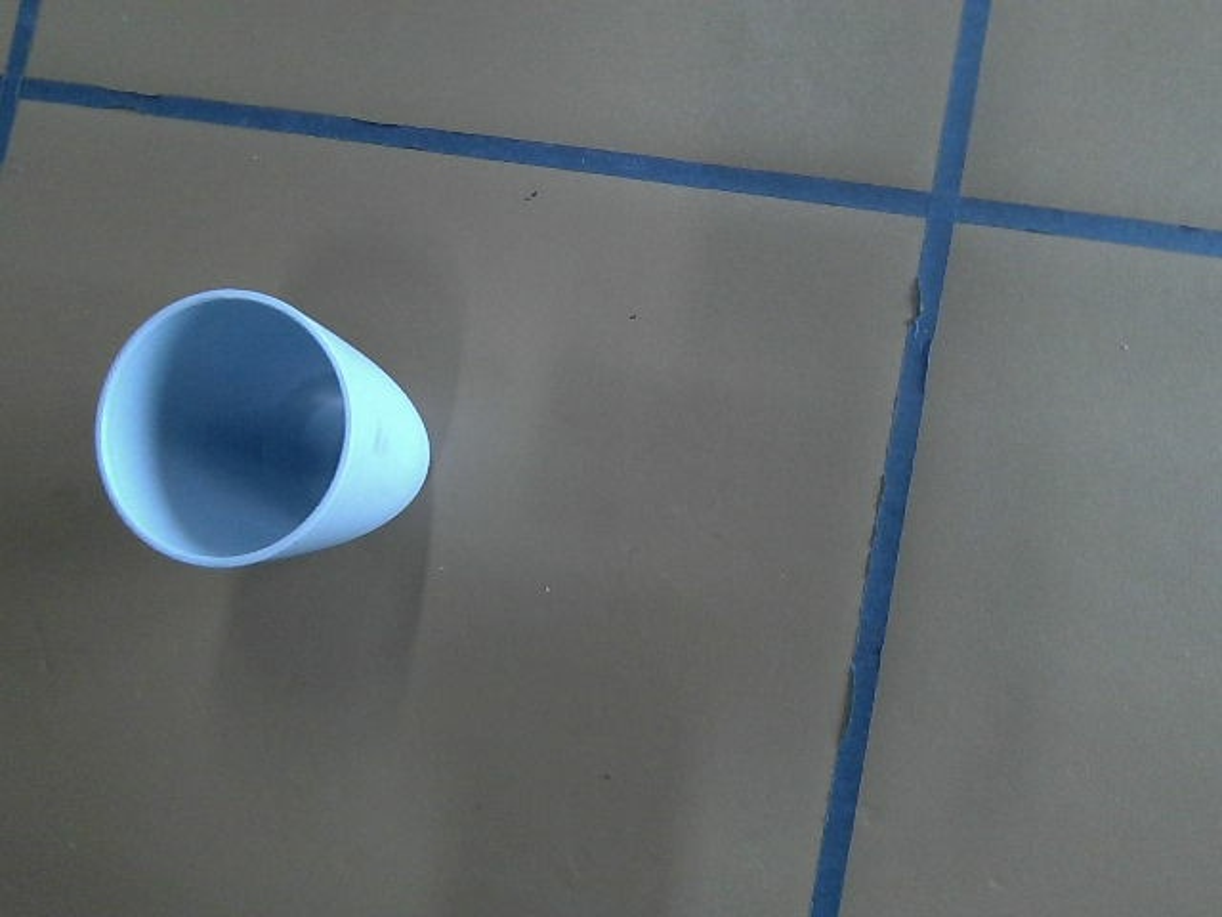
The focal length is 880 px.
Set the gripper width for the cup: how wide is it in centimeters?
9.6

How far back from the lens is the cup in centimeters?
32.9

